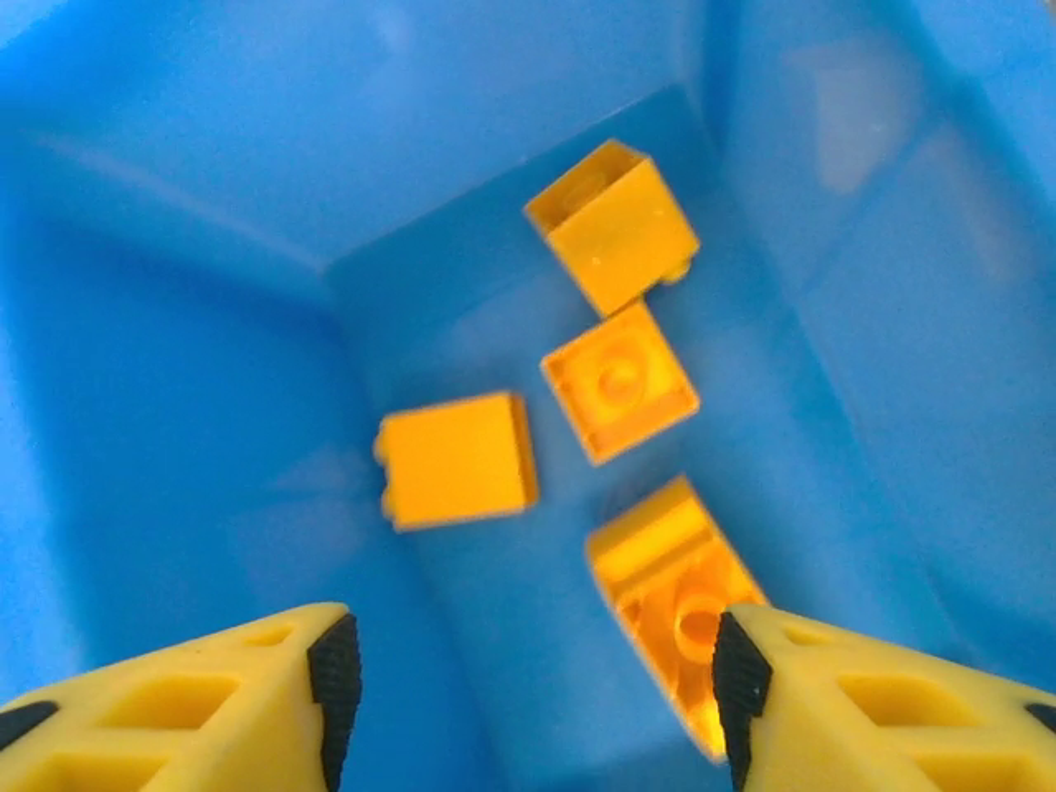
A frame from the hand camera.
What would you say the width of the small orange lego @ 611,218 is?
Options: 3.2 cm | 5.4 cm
3.2 cm
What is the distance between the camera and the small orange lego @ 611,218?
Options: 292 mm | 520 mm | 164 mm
164 mm
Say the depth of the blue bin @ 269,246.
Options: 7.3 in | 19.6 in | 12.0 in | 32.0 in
7.3 in
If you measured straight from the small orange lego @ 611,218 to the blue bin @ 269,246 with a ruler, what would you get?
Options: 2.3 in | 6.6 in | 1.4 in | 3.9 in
3.9 in
